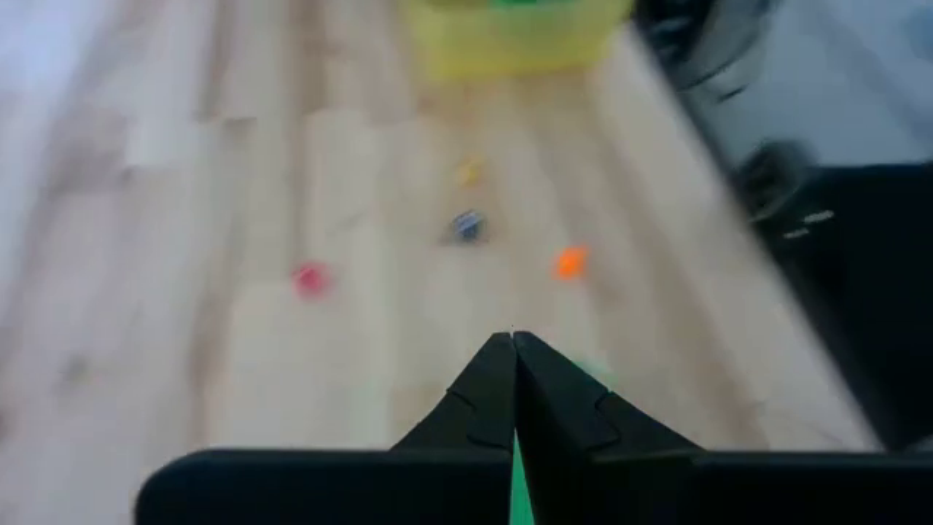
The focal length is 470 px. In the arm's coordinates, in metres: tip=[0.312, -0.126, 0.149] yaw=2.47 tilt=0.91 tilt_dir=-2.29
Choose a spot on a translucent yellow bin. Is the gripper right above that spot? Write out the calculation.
Translucent yellow bin: pixel (493, 37)
Where the gripper would land: (469, 469)
Offset right in the image ≈ 0.016 m
Offset up in the image ≈ 0.328 m
Image right, in the arm's axes = (cos(yaw), sin(yaw)) = (cos(2.47), sin(2.47)) = (-0.783, 0.622)
Image up, in the arm's axes = (-sin(yaw), cos(yaw)) = (-0.622, -0.783)
Move = offset right × image right + offset up × image up = 0.016 × (-0.783, 0.622) + 0.328 × (-0.622, -0.783) = (-0.217, -0.247) m
Goal = tip + move = (0.312, -0.126) + (-0.217, -0.247) = (0.095, -0.373) m
Distance to move = √((-0.217)² + (-0.247)²) = 0.329 m
Lined up (within 0.02 m)? 0.329 ≥ 0.02, so no
